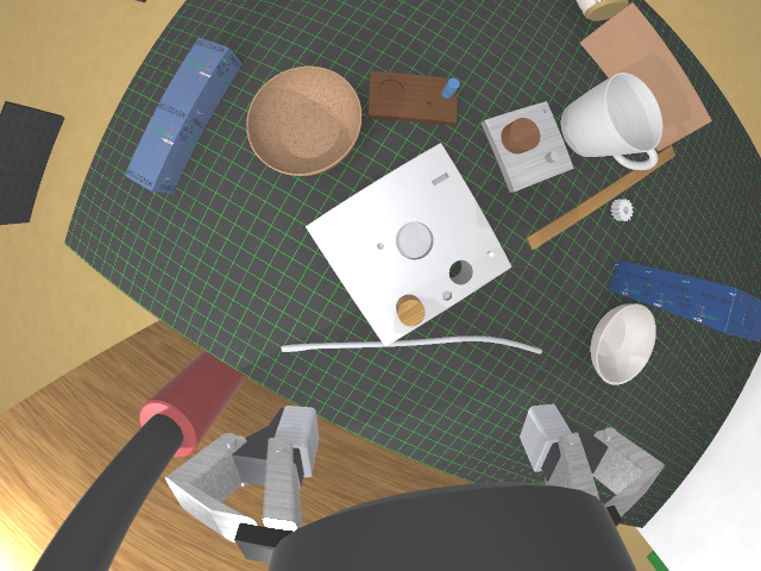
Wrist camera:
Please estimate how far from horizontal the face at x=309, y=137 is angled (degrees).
0

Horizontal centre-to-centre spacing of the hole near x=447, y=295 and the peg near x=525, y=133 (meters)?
0.177

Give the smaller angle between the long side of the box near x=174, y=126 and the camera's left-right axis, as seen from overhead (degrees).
61

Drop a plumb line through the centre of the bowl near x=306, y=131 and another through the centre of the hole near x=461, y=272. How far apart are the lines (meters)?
0.202

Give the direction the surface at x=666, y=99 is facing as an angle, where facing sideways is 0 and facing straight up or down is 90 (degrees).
39

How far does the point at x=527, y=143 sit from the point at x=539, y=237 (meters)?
0.105

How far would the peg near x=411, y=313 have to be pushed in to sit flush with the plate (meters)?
0.022

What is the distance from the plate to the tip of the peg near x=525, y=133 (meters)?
0.025

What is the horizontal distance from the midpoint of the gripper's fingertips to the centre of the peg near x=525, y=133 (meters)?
0.205

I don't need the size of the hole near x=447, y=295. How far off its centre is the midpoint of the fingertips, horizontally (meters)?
0.056

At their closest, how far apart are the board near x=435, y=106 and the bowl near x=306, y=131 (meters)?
0.012

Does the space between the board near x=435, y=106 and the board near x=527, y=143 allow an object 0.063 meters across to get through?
No

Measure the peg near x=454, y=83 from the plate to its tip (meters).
0.029

